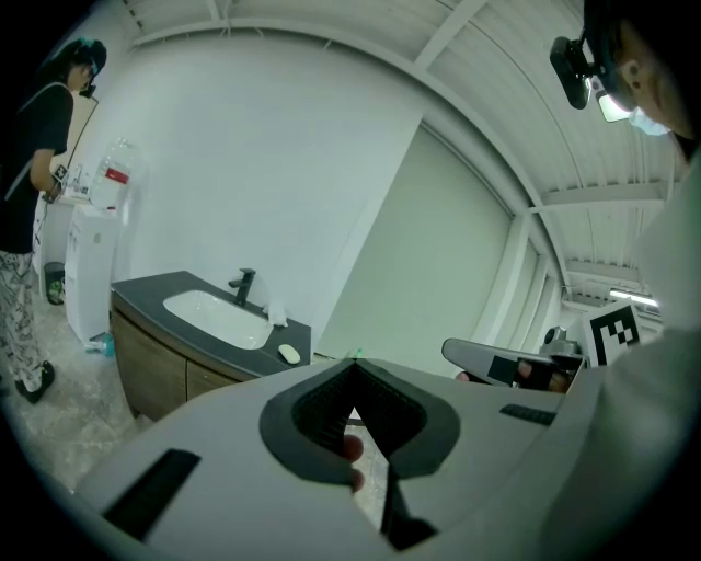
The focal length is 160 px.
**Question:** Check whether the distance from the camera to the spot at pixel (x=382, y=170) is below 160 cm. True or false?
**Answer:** True.

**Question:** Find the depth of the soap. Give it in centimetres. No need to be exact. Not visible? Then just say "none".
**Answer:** I'd estimate 53 cm.

